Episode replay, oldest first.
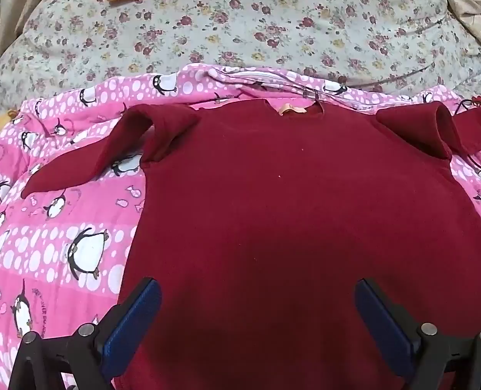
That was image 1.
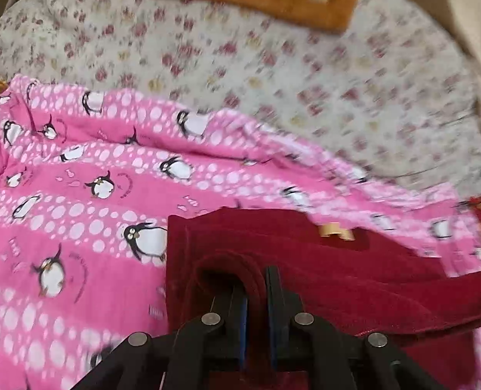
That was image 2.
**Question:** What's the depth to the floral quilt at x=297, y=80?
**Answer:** It's roughly 0.405 m from the lens.

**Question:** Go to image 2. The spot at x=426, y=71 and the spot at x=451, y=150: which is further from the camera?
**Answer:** The spot at x=451, y=150 is the farther one.

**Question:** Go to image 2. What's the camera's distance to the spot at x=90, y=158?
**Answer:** Its depth is about 0.319 m.

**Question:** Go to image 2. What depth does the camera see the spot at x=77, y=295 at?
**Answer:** Close to 0.162 m.

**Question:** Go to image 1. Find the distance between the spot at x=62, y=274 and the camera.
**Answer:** 0.165 m, roughly.

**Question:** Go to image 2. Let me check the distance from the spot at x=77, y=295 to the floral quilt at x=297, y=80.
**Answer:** Around 0.465 m.

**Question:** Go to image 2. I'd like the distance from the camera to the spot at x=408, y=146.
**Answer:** Its depth is about 0.446 m.

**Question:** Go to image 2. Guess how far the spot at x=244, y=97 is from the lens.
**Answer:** Depth: 0.388 m.

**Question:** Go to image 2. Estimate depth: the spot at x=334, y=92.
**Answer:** 0.419 m.

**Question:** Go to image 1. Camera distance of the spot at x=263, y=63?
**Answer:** I'd say 0.406 m.

